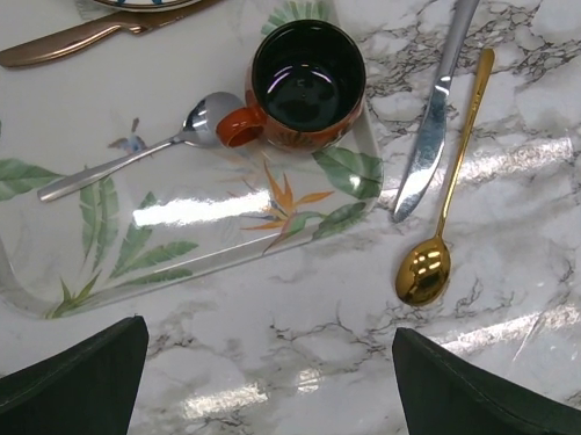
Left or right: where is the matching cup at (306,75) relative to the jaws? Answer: right
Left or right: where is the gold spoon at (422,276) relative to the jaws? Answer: right
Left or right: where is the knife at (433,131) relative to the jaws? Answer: right
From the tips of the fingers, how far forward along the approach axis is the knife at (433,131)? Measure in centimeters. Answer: 23.6
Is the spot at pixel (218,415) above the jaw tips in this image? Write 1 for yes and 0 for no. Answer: 0
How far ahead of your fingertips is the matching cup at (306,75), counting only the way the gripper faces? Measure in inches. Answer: 9.7
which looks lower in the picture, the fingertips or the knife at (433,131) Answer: the fingertips
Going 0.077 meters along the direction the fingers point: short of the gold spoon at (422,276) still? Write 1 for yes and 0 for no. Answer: 1
